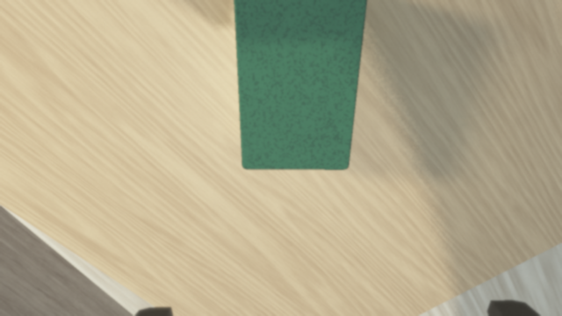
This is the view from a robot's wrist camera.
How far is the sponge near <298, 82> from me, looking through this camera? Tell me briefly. It's about 7.1 inches away.
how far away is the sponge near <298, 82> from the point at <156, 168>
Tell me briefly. Estimated: 4.7 inches.
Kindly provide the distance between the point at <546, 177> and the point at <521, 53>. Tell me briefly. ~3.6 inches
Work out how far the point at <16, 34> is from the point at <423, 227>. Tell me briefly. Estimated: 10.9 inches.
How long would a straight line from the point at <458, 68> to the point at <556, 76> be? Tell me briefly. 2.2 inches
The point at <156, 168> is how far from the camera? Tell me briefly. It's roughly 9.7 inches from the lens.
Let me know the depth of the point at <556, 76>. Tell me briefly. 8.7 inches, roughly.
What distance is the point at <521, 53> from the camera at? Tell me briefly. Its depth is about 8.4 inches.
